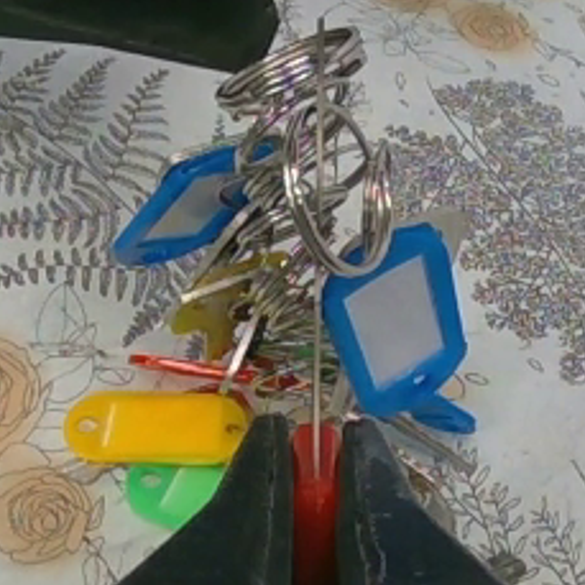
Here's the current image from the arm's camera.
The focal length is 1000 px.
<question>With respect to the camera, is the yellow tag at 129,425 moved farther or closer when it's brought to the blue tag at 392,320?</question>
<answer>closer</answer>
<question>Measured against the blue tag at 392,320, does the yellow tag at 129,425 sit left or right in the frame?</question>
<answer>left</answer>
<question>left or right: which way should the green tag at 164,494 move to be centred horizontally in the shot?</question>
<answer>right</answer>
